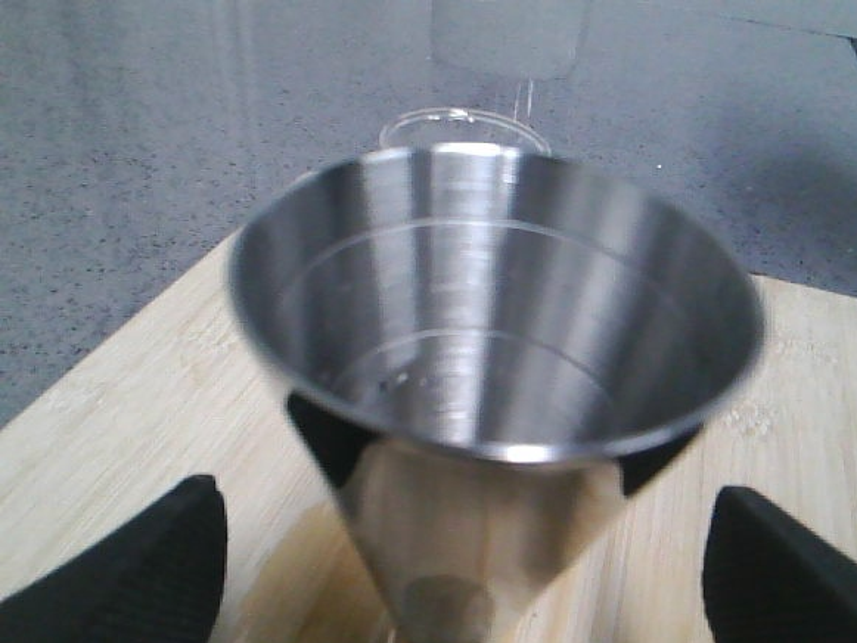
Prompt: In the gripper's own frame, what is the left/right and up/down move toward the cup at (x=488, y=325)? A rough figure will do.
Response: right: 0 cm; up: 4 cm

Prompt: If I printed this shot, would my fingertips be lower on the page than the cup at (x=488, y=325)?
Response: yes

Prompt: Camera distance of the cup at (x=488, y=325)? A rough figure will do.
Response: around 10 cm

